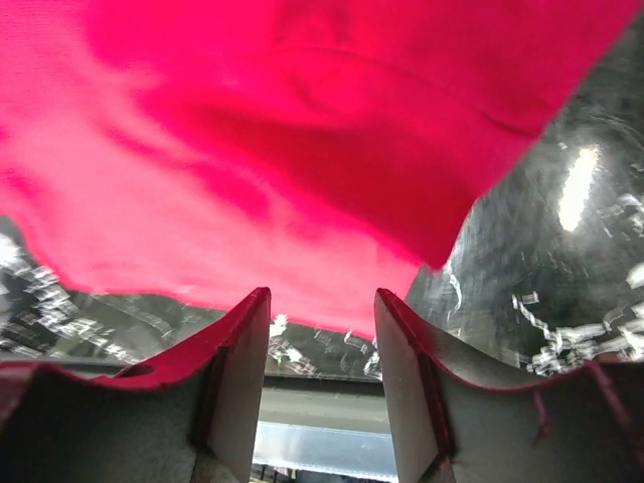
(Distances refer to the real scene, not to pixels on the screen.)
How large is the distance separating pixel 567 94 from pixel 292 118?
72mm

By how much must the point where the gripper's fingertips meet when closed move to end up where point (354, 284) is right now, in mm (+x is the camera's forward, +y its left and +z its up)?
(30, -15, 2)

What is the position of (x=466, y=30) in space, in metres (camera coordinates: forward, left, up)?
(0.088, -0.032, 0.049)

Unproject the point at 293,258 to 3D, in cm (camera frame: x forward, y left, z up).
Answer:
(17.0, 1.4, -0.5)

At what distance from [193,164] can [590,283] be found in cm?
15.9

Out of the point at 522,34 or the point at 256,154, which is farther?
the point at 256,154

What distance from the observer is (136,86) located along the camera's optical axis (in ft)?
0.365

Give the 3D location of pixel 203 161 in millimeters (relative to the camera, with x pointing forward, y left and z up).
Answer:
(132, 41, 28)

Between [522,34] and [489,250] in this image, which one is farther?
[489,250]

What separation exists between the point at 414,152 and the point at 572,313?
12.0 cm

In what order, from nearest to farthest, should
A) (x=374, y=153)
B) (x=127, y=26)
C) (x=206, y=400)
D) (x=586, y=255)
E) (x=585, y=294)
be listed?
(x=206, y=400) → (x=127, y=26) → (x=374, y=153) → (x=586, y=255) → (x=585, y=294)

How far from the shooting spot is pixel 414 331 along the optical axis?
3.97 inches

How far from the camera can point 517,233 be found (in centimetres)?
14.0

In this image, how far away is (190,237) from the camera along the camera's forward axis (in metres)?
0.168

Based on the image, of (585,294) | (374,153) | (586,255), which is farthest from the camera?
(585,294)

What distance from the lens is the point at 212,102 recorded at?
0.371ft

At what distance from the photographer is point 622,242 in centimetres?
13.5

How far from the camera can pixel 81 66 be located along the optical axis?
0.358 feet

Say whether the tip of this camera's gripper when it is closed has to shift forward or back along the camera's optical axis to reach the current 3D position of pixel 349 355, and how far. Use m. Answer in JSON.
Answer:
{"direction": "forward", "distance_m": 0.109}

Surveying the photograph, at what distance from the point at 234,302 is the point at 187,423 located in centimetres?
15.2

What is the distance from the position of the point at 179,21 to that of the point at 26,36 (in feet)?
0.145

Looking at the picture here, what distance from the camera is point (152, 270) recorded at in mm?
197

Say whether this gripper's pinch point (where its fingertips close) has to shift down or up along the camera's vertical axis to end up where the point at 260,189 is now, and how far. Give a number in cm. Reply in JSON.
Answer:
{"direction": "up", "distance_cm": 3.9}

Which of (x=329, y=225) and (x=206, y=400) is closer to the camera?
(x=206, y=400)

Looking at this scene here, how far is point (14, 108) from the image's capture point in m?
0.124

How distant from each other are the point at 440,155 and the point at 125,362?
1.132 feet

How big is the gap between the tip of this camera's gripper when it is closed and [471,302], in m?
0.077
